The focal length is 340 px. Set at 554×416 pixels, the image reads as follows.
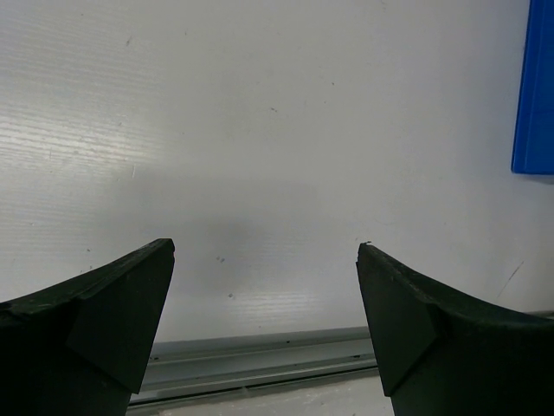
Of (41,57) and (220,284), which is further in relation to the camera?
(220,284)

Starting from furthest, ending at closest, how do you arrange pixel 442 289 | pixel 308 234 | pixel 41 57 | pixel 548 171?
pixel 548 171
pixel 308 234
pixel 41 57
pixel 442 289

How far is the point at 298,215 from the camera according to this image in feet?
1.218

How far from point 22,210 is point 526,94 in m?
0.625

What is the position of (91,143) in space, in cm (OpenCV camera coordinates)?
(-15.8, -5.7, 28.6)

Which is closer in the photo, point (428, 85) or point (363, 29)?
point (363, 29)

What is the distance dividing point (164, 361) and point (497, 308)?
1.082 feet

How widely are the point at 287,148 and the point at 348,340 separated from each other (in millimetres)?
247

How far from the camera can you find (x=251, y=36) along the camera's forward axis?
0.331 metres

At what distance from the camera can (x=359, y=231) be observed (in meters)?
0.406

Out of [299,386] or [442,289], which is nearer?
[442,289]

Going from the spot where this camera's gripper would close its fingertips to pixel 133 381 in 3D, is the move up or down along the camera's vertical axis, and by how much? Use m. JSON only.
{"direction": "down", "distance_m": 0.040}

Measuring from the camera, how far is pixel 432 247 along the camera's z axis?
17.97 inches

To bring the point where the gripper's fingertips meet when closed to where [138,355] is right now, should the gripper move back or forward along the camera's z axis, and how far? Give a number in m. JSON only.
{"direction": "back", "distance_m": 0.036}

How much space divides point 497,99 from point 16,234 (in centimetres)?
58.9

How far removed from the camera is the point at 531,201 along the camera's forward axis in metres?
0.531

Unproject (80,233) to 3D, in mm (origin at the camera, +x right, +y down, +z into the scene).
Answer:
(-169, 19, 290)

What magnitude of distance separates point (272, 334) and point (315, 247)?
107 mm

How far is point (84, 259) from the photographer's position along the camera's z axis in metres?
0.294

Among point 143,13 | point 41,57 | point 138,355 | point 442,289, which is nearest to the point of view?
point 442,289

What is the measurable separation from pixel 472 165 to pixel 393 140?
0.474 feet

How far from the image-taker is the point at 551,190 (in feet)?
1.803

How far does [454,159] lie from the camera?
456mm

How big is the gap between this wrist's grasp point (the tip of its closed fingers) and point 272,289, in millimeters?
229

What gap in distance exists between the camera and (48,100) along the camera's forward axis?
0.890ft

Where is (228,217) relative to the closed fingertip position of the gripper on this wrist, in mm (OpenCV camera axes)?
(-42, -10, 191)

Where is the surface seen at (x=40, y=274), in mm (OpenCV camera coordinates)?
(-198, 53, 282)
